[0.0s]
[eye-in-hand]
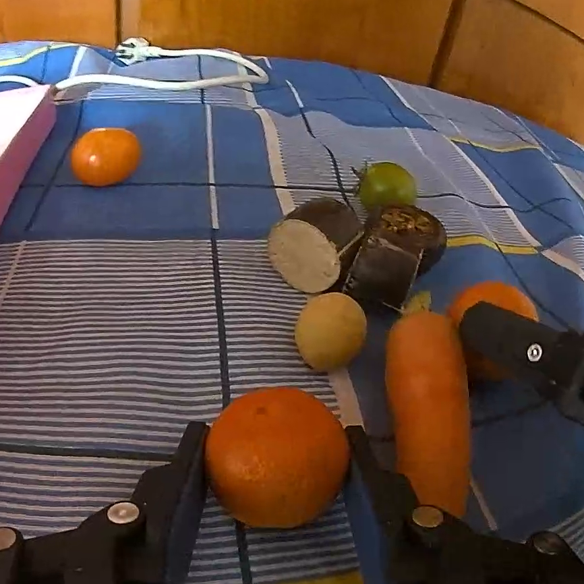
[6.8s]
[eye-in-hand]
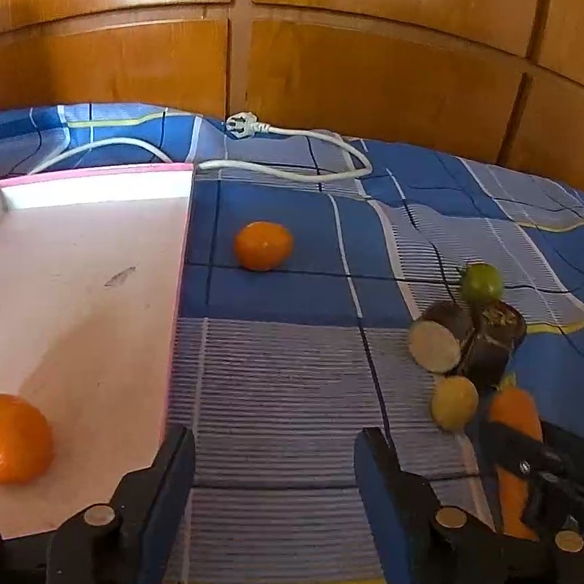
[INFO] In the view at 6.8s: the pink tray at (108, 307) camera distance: 0.231 m
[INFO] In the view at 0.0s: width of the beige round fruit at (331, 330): 0.025 m
